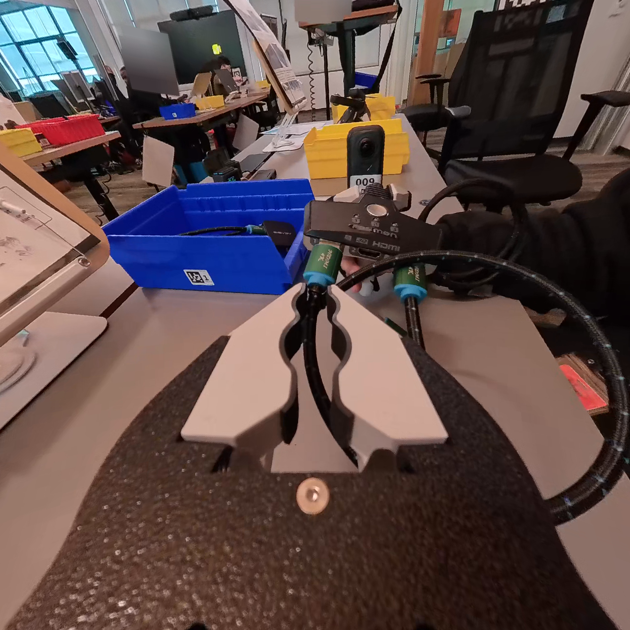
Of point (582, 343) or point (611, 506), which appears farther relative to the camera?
point (582, 343)

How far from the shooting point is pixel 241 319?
37.1cm

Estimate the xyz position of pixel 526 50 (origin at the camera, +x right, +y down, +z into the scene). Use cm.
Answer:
(93.8, -117.2, 117.2)

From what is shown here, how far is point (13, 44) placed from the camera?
4706 mm

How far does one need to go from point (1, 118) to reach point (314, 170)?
2137mm

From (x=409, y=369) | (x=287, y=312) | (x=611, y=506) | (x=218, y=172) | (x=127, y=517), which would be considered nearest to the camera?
(x=127, y=517)

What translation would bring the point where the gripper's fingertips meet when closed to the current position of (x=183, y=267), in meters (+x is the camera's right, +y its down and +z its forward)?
(-0.197, -0.056, 0.242)

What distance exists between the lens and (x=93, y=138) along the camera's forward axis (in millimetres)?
1571

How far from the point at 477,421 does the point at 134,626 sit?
75mm

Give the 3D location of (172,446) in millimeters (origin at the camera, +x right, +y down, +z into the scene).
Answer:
(-33, 31, 62)

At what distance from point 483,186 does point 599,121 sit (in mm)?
4191

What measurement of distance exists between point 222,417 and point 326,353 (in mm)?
246

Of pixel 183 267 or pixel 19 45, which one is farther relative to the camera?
pixel 19 45

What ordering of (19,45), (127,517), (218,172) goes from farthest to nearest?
(19,45) > (218,172) > (127,517)

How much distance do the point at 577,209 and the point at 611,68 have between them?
13.185 feet

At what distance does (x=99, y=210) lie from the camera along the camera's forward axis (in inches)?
119.49

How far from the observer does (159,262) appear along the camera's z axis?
15.51 inches

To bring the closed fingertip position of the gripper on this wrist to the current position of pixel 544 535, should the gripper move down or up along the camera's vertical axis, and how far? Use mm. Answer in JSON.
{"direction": "down", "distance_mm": 55}

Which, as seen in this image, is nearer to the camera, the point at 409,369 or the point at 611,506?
the point at 409,369

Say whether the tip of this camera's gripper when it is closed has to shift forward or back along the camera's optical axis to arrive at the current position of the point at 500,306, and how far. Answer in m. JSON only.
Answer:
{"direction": "forward", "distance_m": 0.182}

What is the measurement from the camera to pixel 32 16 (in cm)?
475.3

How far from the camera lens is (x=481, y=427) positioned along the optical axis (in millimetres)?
67

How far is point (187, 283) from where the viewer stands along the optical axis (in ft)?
1.378

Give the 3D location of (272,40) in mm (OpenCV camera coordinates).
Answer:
(-162, -1053, 1015)

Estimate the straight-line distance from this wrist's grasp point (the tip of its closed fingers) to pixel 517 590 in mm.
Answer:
130

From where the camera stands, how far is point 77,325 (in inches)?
15.43

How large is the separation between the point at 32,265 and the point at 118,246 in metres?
0.110
